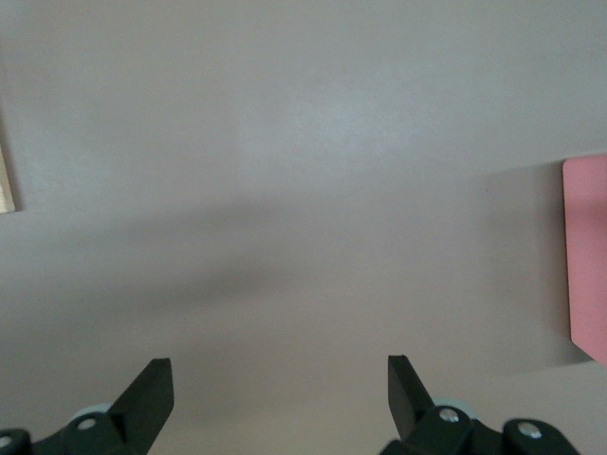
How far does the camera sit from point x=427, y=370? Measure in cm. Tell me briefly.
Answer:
58.2 cm.
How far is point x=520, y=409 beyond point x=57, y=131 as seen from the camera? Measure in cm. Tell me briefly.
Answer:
by 9.9 cm
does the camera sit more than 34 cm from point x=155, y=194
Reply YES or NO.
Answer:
YES
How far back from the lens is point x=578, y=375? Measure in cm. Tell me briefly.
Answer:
Approximately 59.6 cm.
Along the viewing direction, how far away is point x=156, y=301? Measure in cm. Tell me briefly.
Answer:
54.6 cm or so.
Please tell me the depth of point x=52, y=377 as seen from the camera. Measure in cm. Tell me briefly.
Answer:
Somewhere near 55.7 cm.
